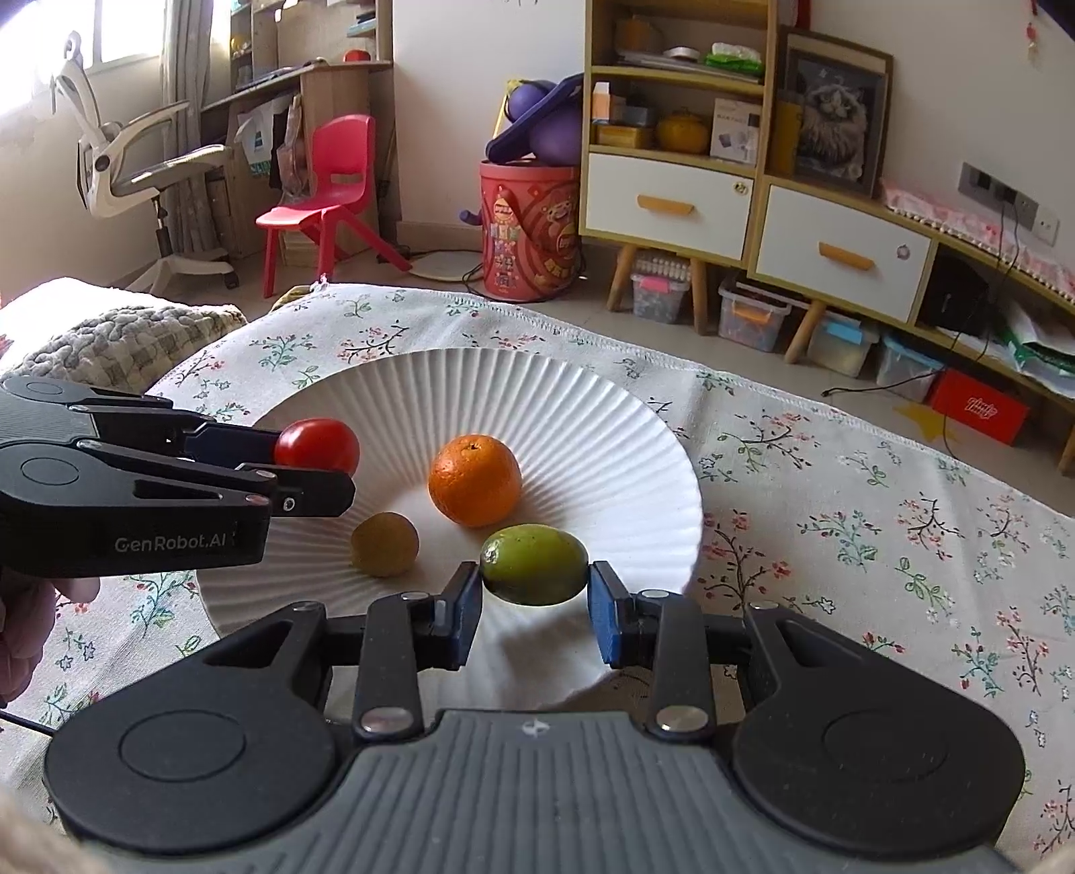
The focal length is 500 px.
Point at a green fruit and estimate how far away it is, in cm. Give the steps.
Location: (535, 565)
Opposite edges: (534, 524), (534, 605)
Size in the image = 605 - 524 = 81 px
Physical size: about 2.3 cm
Distance from the camera = focal length * physical size / size in the image = 500 * 2.3 / 81 = 14.2 cm
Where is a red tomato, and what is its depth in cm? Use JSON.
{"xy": [322, 444], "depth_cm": 18.8}
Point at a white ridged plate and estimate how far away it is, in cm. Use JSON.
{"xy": [606, 474], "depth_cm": 22.3}
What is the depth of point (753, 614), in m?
0.084
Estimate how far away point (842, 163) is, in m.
0.860
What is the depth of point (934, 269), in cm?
73.4
